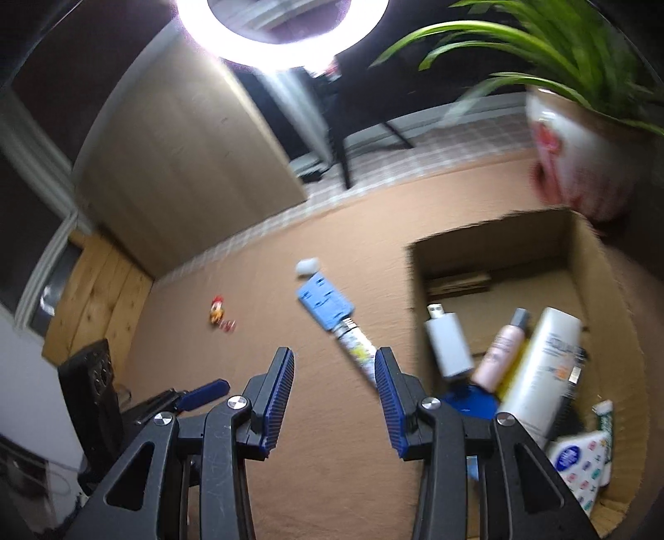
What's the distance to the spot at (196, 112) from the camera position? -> 0.319 m
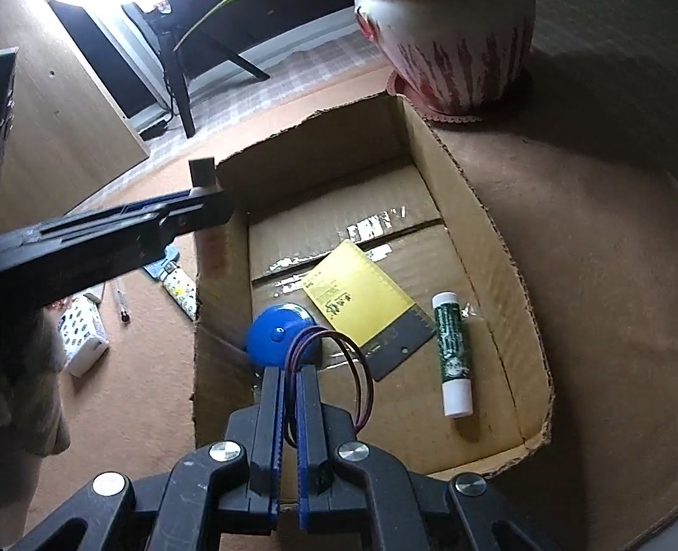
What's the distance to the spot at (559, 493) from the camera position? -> 0.152 m
